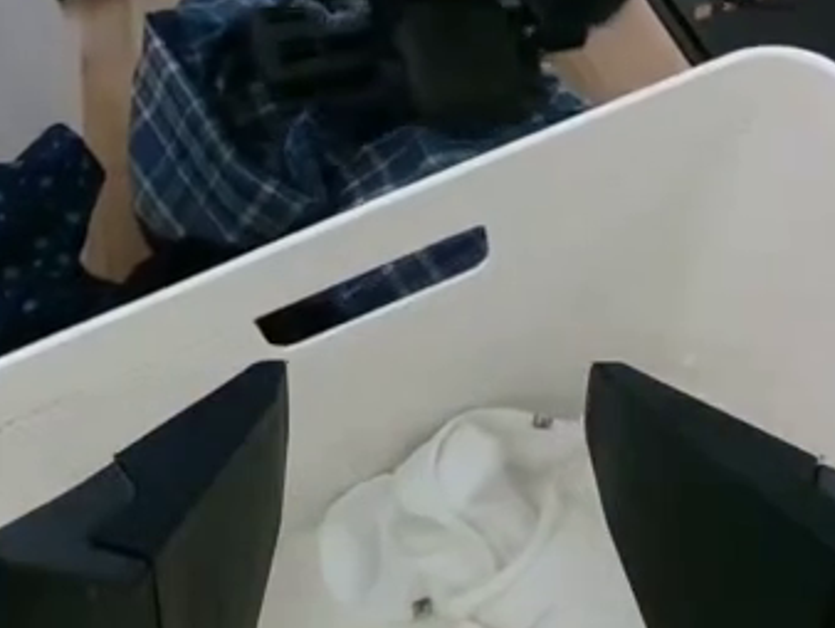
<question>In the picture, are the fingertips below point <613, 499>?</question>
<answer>No</answer>
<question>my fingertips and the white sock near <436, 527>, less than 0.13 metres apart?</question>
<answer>No</answer>
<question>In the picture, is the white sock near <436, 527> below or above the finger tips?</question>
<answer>Below</answer>
